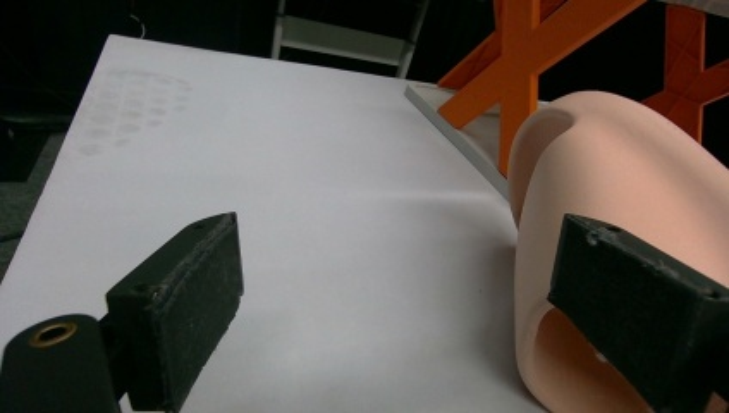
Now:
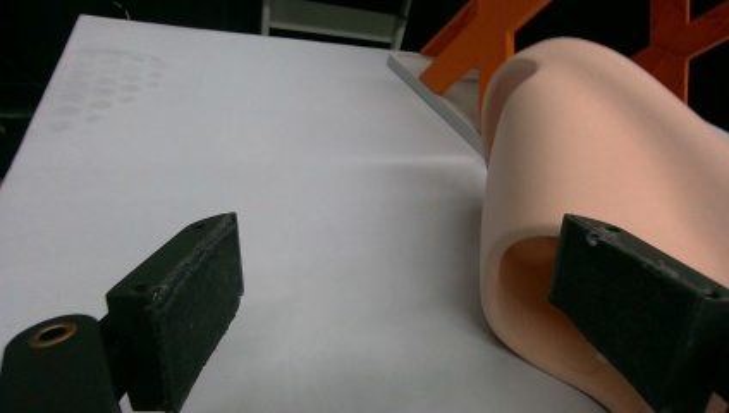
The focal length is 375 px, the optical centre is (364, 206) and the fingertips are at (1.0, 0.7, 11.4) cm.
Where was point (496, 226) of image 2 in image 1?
[534, 278]
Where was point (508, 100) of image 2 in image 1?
[543, 151]
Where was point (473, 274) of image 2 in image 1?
[501, 322]
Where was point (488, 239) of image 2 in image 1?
[524, 290]
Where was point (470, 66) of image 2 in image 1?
[492, 103]
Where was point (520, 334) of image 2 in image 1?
[554, 393]
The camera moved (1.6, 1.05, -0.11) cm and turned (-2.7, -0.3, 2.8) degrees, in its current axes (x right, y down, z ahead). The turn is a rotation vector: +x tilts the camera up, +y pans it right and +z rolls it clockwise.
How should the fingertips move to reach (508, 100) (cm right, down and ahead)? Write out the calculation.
Match in image 1: (543, 151)
Lens distortion: small
Corrected for the turn = (543, 151) rotated by (2.7, 0.3, -2.8) degrees = (544, 124)
Parallax in x = 544 - 508 = 36 px
Pixels from centre = 544 - 364 = 180 px
Depth = (focal length * move right - pixels from centre * move ahead) / parallax = (375 * 1.6 - 180 * (-0.11)) / 36 = (600 - (-19.8)) / 36 = 619.8 / 36 = 17.2 cm
Right of the camera = (x - centre x) * depth / focal length = (508 - 364) * 17.2 / 375 = 6.6 cm
Down from the camera = (y - centre y) * depth / focal length = (100 - 206) * 17.2 / 375 = -4.9 cm
Offset = (right, down, depth) - fingertips = (6.6, -4.9, 17.2) - (1.0, 0.7, 11.4) = (5.6, -5.6, 5.8) cm
Between the fingers? no
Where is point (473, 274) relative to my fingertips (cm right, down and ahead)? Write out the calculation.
Match in image 1: (501, 322)
Lens distortion: small
Corrected for the turn = (501, 322) rotated by (2.7, 0.3, -2.8) degrees = (506, 296)
Parallax in x = 506 - 473 = 33 px
Pixels from centre = 506 - 364 = 142 px
Depth = (focal length * move right - pixels from centre * move ahead) / parallax = (375 * 1.6 - 142 * (-0.11)) / 33 = (600 - (-15.62)) / 33 = 615.62 / 33 = 18.7 cm
Right of the camera = (x - centre x) * depth / focal length = (473 - 364) * 18.7 / 375 = 5.4 cm
Down from the camera = (y - centre y) * depth / focal length = (274 - 206) * 18.7 / 375 = 3.4 cm
Offset = (right, down, depth) - fingertips = (5.4, 3.4, 18.7) - (1.0, 0.7, 11.4) = (4.4, 2.7, 7.3) cm
Between the fingers? no
